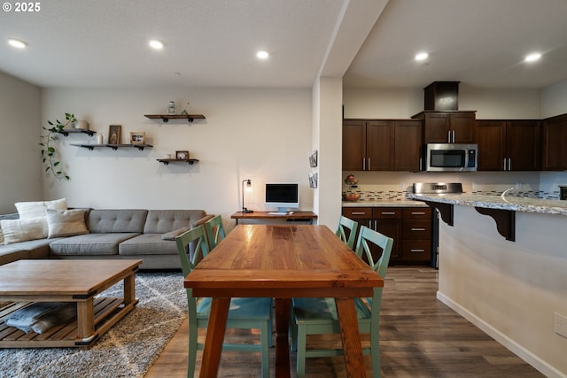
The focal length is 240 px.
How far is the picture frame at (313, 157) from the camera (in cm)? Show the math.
Opposite edges: (315, 149), (314, 167)
Real span ≈ 27.7 cm
Span in pixels = √((315 - 314)² + (167 - 149)²) = 18 px
Depth = focal length · real span / span in pixels = 240 · 27.7 / 18 = 369.3 cm
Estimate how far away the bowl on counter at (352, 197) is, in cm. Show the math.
Opposite edges: (342, 197), (360, 197)
Real span ≈ 27.6 cm
Span in pixels = 360 - 342 = 18 px
Depth = focal length · real span / span in pixels = 240 · 27.6 / 18 = 368.0 cm
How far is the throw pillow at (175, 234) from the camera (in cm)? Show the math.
Opposite edges: (161, 238), (190, 228)
Real span ≈ 40.2 cm
Span in pixels = √((190 - 161)² + (238 - 228)²) = 31 px
Depth = focal length · real span / span in pixels = 240 · 40.2 / 31 = 311.2 cm
